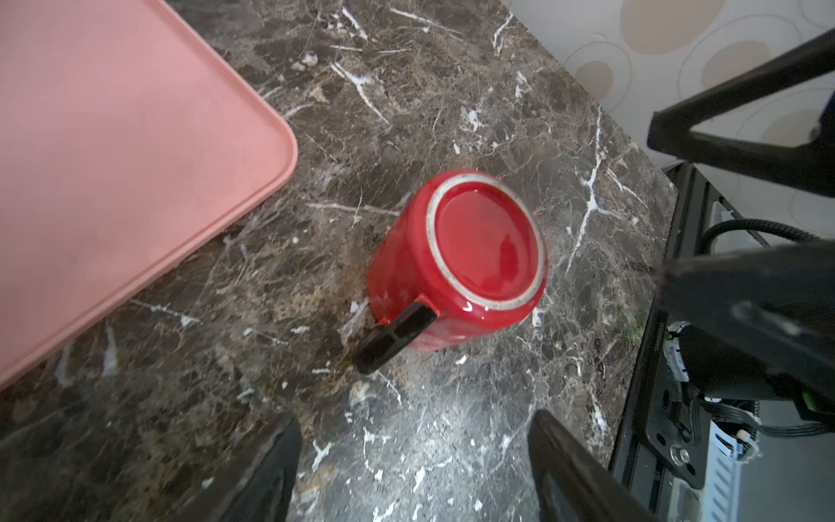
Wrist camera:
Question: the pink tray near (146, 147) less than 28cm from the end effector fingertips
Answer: Yes.

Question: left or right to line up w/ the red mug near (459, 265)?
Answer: That's right.

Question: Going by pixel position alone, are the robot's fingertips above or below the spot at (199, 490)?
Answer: The robot's fingertips appear above the spot at (199, 490) in the 2D image.

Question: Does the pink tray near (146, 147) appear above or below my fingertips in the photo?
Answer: In the photo, the pink tray near (146, 147) is above the fingertips.

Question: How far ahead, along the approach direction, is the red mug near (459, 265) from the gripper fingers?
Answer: About 0.059m, forward only.

